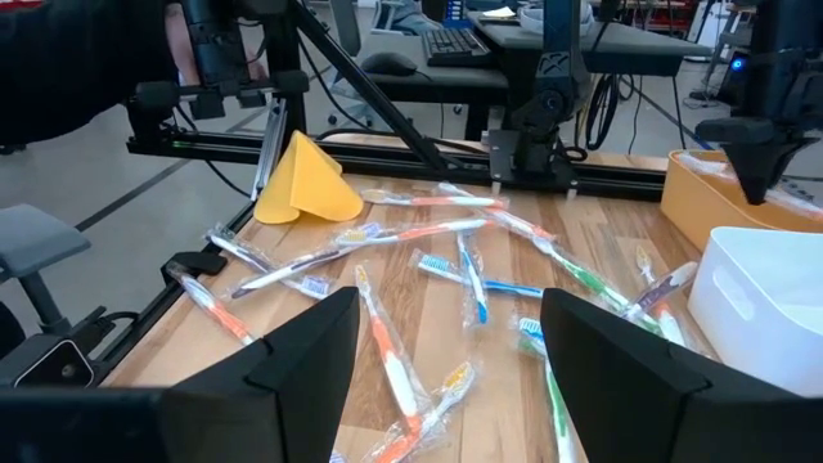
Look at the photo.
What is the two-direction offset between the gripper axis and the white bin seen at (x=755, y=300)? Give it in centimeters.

Right: 24.9 centimeters, down: 10.1 centimeters

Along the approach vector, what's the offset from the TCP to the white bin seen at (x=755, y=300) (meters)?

Approximately 0.180 meters

